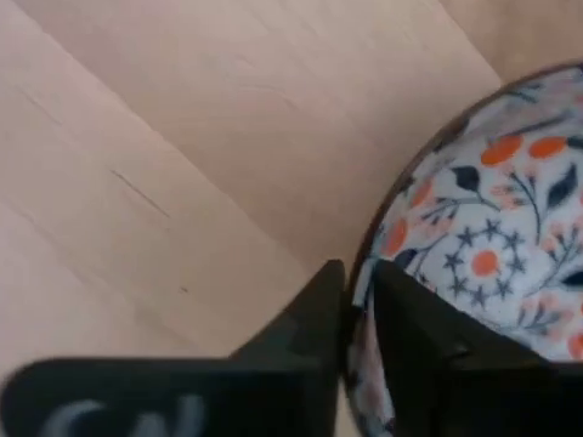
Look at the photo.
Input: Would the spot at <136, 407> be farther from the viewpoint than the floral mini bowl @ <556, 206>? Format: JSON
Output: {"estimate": false}
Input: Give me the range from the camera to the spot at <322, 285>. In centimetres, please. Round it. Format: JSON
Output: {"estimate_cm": 8}
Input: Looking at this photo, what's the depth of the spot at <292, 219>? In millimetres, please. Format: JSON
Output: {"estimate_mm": 142}
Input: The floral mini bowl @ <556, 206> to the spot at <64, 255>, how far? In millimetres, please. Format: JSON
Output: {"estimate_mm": 167}
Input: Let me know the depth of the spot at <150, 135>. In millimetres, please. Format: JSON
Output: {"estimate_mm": 134}
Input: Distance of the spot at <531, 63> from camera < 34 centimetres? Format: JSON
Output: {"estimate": true}
